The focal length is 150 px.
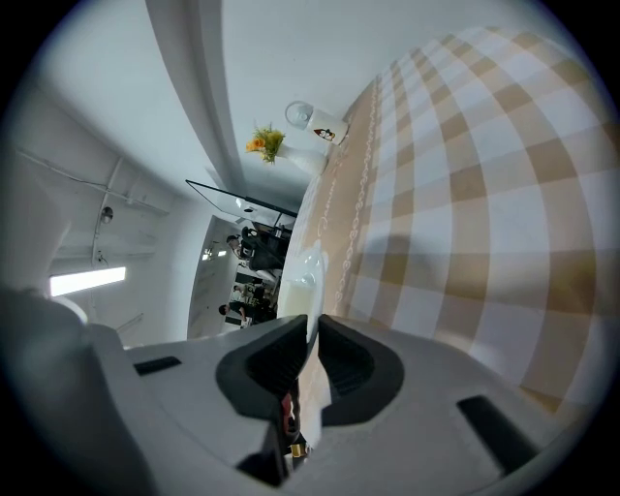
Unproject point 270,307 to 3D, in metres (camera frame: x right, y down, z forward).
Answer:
(-1.235, 1.914, 4.192)

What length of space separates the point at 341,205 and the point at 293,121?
1.174ft

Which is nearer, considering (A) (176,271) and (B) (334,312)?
(B) (334,312)

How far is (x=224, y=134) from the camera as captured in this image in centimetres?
76.3

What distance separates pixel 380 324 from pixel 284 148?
2.003ft

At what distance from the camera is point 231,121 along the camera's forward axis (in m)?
0.644

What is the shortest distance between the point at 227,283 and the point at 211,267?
645 millimetres

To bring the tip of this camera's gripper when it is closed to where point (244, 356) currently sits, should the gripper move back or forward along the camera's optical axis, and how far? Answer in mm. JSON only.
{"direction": "back", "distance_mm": 54}

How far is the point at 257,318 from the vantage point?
3.417 meters

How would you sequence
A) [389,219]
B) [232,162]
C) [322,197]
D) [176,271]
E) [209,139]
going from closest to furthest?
1. [389,219]
2. [322,197]
3. [209,139]
4. [232,162]
5. [176,271]

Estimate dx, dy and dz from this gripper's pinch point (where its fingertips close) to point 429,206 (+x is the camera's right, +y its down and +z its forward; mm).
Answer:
(117, -89, 5)

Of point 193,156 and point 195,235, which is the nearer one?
point 193,156

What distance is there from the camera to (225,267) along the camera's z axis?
3897 mm

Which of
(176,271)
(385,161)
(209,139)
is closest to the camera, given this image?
(385,161)

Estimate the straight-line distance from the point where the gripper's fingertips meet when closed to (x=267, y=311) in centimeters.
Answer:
417.2

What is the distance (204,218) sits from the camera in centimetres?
254.3

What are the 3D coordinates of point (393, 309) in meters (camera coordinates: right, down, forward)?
(0.078, 0.061, 0.121)

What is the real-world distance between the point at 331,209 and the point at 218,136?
1.063m

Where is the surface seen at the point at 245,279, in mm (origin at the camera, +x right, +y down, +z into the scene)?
(-2017, 1057, 4217)

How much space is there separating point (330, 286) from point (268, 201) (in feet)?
6.475

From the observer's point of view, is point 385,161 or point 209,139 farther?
point 209,139

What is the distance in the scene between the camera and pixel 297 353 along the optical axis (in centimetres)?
8.6

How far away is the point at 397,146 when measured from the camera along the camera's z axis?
0.169 m

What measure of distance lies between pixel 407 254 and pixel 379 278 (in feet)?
0.139

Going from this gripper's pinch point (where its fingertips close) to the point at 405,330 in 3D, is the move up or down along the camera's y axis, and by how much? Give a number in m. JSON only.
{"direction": "down", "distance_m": 0.020}

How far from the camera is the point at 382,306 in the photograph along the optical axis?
13.5cm

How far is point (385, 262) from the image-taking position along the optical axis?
151mm
